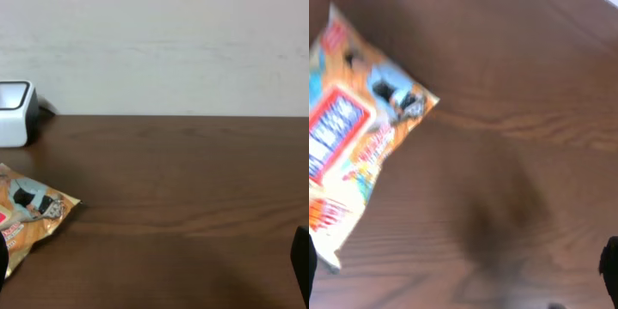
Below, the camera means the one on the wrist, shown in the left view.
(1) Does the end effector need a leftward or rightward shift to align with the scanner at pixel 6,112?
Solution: left
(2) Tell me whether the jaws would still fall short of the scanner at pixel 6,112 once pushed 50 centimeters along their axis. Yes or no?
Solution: no
